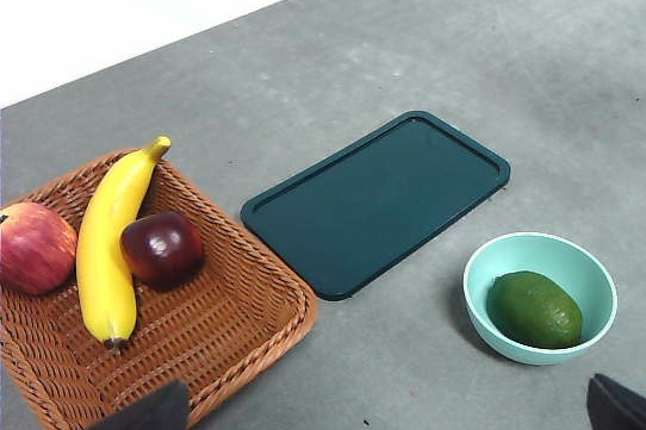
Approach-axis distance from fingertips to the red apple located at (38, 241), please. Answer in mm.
309 mm
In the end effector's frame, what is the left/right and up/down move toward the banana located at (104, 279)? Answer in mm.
232 mm left and 96 mm down
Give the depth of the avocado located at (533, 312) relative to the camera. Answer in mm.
441 mm
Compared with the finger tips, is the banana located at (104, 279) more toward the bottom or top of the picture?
top
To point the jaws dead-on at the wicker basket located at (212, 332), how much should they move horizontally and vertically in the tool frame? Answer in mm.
150 mm left and 143 mm down
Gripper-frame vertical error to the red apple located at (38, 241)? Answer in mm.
65 mm down
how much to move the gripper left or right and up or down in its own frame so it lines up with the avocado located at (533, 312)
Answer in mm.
115 mm right and 122 mm down
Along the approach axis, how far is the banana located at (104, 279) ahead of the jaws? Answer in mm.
302 mm
